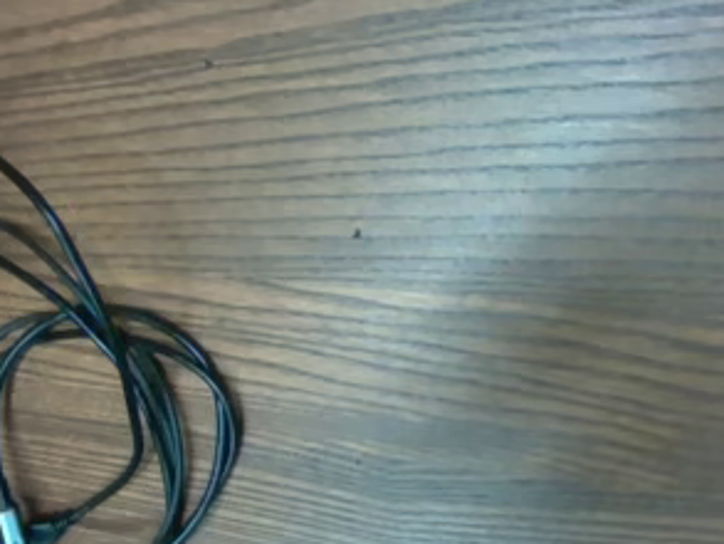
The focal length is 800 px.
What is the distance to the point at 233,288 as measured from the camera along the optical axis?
0.355 m

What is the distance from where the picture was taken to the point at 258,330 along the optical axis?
354 millimetres

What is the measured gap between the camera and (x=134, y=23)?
35.7 centimetres

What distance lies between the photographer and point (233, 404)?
0.359m

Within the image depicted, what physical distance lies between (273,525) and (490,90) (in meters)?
0.212

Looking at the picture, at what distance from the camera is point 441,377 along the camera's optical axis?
0.335 meters

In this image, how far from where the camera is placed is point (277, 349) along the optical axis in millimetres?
352

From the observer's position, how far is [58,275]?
1.219 feet

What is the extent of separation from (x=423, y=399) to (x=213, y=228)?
11.8 centimetres

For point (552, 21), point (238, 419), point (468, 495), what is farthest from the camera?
point (238, 419)

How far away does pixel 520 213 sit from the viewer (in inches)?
12.70

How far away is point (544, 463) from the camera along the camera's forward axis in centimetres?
32.8

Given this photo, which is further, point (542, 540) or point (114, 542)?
point (114, 542)

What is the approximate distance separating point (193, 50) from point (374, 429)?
0.594ft

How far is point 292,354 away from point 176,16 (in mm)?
155

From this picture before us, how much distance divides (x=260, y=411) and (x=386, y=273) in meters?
0.086

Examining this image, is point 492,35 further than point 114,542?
No

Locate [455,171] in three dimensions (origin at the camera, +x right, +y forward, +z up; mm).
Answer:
(38, 328, 40)

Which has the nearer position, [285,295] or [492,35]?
[492,35]

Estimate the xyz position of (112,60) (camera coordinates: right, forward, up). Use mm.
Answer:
(-111, 361, 94)

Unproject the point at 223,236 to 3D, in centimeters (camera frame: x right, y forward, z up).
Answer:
(-6.1, 35.4, 1.5)

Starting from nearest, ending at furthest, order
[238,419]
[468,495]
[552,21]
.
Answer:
[552,21] → [468,495] → [238,419]

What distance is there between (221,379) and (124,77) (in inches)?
5.54
